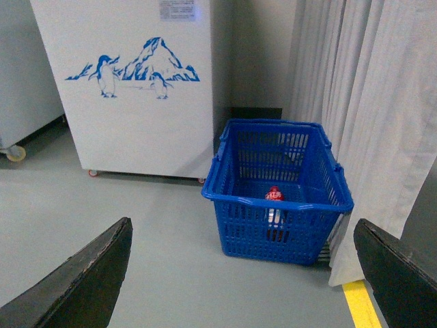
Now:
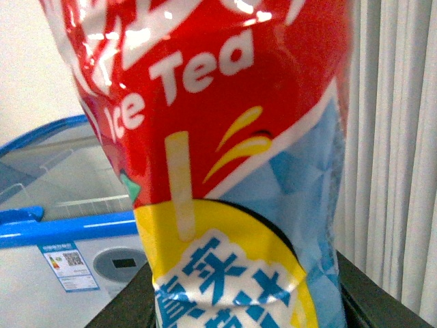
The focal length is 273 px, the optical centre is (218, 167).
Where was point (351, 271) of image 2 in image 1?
on the gripper
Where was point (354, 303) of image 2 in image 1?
on the gripper
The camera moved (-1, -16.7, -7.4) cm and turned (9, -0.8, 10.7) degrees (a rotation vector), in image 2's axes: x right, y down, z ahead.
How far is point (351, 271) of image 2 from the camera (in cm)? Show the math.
Match in image 1: it moves with the camera, so can't triangulate
Estimated depth ≈ 7.3 cm
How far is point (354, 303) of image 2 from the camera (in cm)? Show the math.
Match in image 1: it moves with the camera, so can't triangulate
Estimated depth ≈ 6.4 cm
